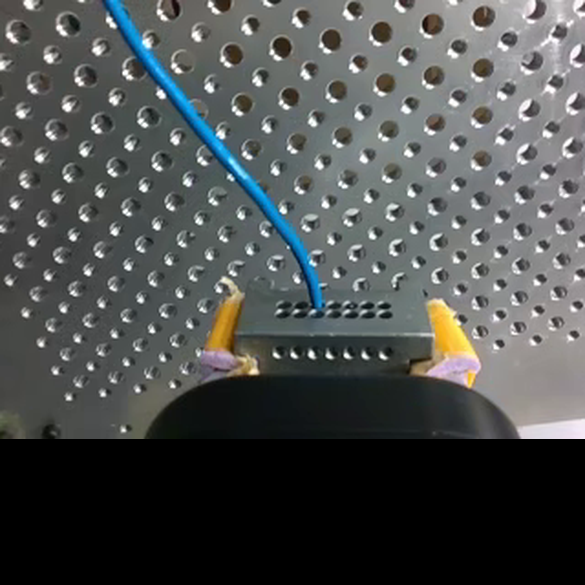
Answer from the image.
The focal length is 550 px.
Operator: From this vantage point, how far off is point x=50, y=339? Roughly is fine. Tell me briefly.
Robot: The depth of point x=50, y=339 is 30 cm.
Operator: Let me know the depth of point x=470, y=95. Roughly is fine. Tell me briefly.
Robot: In this image, the depth of point x=470, y=95 is roughly 23 cm.
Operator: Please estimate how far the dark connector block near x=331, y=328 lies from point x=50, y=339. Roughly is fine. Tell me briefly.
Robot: As the crow flies, the dark connector block near x=331, y=328 to point x=50, y=339 is 23 cm.
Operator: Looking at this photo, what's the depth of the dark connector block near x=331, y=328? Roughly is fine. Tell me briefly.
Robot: The estimated depth of the dark connector block near x=331, y=328 from the camera is 11 cm.
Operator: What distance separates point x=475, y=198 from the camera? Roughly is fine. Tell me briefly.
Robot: The camera is separated from point x=475, y=198 by 26 cm.
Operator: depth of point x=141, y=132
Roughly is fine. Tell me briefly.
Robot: Point x=141, y=132 sits 24 cm from the camera.
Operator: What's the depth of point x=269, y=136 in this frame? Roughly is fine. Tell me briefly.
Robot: The distance between the lens and point x=269, y=136 is 24 cm.
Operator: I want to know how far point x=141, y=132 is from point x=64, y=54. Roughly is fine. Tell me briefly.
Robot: The segment joining point x=141, y=132 and point x=64, y=54 has a length of 4 cm.
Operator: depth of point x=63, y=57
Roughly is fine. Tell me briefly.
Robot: Point x=63, y=57 is at a depth of 23 cm.
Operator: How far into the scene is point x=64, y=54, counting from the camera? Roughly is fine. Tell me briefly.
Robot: The distance from the camera to point x=64, y=54 is 23 cm.
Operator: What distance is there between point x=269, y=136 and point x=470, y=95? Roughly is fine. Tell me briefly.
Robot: The estimated distance from point x=470, y=95 to point x=269, y=136 is 9 cm.
